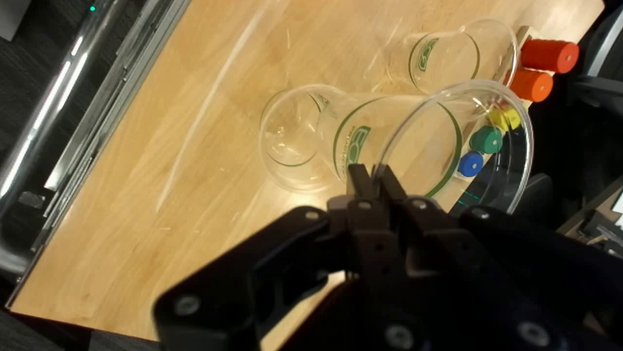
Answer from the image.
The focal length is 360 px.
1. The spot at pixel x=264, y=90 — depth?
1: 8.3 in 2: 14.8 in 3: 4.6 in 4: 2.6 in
2
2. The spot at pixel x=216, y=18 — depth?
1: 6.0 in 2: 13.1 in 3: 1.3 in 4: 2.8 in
2
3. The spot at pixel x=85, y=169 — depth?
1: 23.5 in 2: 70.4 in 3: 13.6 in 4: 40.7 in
3
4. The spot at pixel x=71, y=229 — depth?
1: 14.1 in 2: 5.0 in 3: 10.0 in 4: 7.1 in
1
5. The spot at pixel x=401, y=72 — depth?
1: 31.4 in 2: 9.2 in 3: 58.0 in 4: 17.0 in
4
